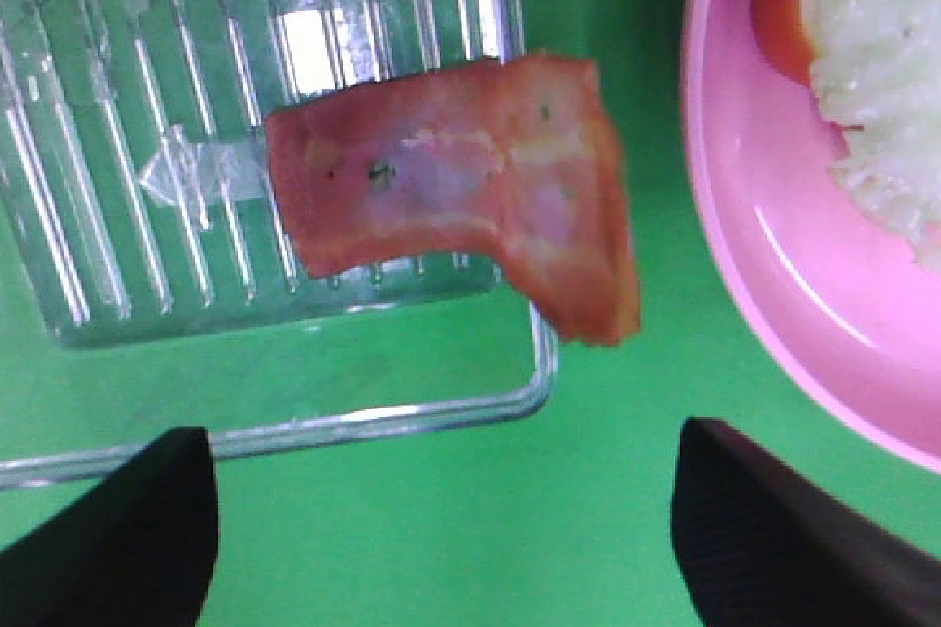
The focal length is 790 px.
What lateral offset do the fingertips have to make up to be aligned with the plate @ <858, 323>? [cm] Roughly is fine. Right 10 cm
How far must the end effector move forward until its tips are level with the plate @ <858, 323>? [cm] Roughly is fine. 8 cm
